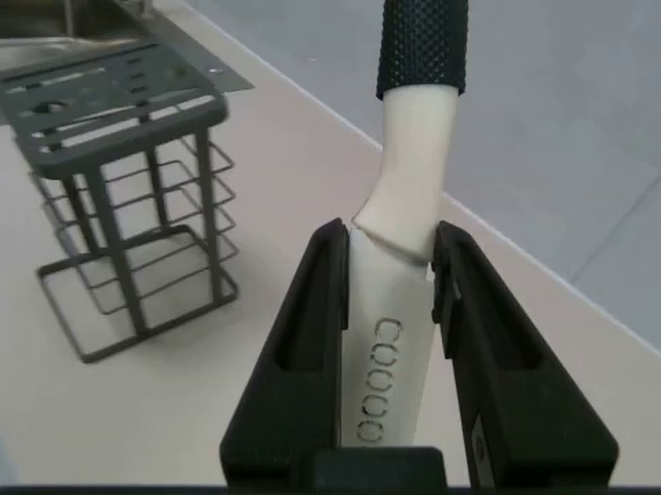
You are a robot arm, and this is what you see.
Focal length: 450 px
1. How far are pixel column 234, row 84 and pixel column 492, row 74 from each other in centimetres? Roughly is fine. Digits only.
41
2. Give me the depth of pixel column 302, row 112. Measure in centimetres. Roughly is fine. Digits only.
71
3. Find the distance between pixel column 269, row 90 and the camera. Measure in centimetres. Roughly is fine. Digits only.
74
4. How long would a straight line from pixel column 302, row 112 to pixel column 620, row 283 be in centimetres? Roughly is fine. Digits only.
50
